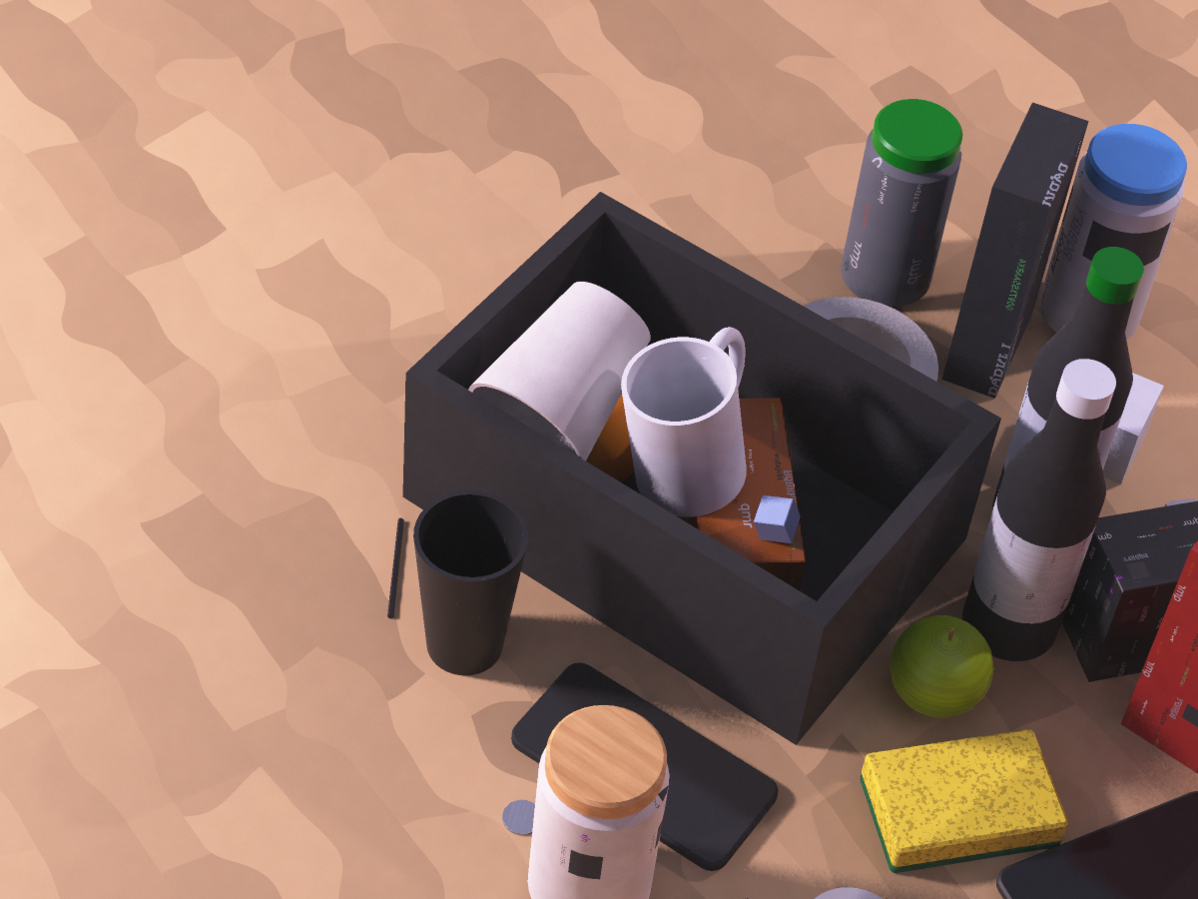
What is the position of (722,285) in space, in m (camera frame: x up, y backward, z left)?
(0.103, -1.660, -0.077)

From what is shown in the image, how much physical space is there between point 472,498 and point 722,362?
6.59 inches

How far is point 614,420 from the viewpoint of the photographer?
1646mm

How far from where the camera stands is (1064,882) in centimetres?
152.4

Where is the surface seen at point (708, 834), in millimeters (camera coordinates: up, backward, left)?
(-222, -1527, -63)

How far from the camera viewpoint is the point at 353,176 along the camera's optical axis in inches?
73.19

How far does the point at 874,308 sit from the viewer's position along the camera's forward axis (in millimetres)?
1781

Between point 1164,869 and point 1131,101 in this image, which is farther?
point 1131,101

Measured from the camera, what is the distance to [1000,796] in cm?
153.8

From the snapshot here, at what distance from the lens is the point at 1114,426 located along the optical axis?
63.46 inches

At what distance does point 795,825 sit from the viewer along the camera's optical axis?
1.545 meters

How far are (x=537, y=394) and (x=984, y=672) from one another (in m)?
0.313

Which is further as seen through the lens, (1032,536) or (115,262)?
(115,262)

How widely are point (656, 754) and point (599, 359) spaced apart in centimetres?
27.0

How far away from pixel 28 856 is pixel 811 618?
1.517 ft

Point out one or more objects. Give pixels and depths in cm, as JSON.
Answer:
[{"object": "jar", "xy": [598, 807], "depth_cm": 138.4}, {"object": "coin", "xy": [519, 817], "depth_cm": 153.3}]

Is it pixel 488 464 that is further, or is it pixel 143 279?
pixel 143 279

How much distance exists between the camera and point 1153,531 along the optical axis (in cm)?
158.4
